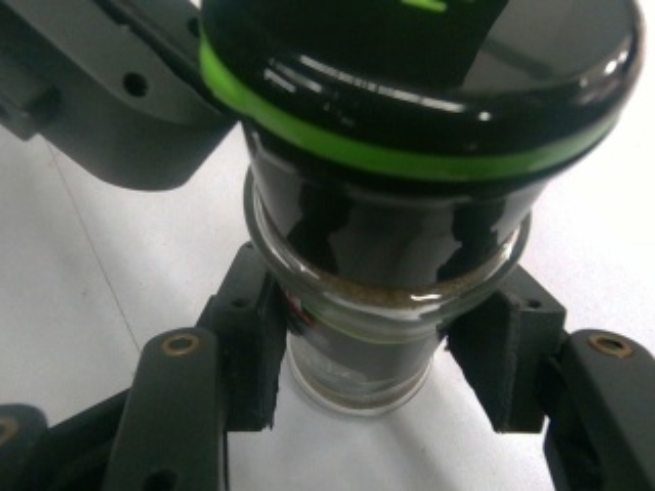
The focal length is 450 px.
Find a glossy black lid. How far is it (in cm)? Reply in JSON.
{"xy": [443, 76], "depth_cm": 3.1}
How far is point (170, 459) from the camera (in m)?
0.038
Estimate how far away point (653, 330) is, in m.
0.133
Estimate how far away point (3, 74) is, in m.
0.053
